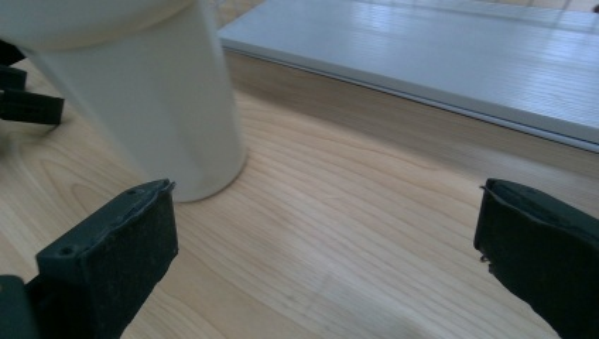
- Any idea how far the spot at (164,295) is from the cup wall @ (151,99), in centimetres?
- 10 centimetres
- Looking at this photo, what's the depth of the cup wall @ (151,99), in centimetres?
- 14 centimetres
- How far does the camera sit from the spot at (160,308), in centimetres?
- 15 centimetres
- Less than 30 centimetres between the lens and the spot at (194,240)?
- yes
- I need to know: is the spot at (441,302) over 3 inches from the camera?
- yes
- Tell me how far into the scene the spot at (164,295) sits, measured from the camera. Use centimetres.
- 16 centimetres
